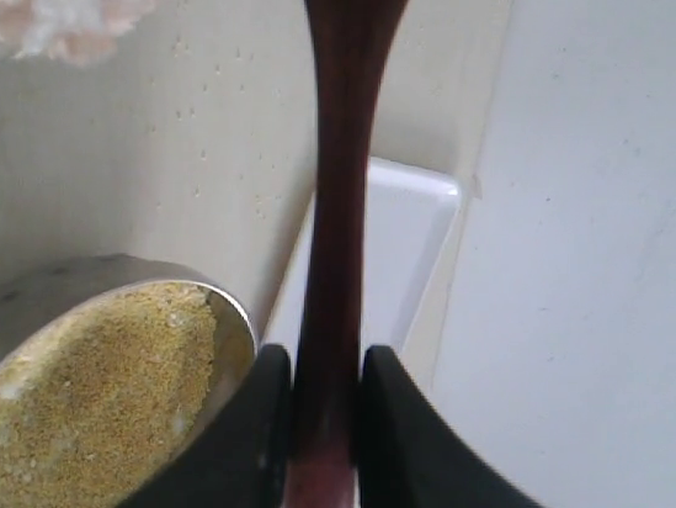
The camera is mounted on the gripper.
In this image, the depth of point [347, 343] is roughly 10.4 centimeters.
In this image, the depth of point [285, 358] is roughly 11.0 centimeters.
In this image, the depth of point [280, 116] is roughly 31.3 centimeters.
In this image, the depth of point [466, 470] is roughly 7.8 centimeters.
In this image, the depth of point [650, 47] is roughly 40.2 centimeters.
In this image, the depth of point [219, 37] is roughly 26.3 centimeters.
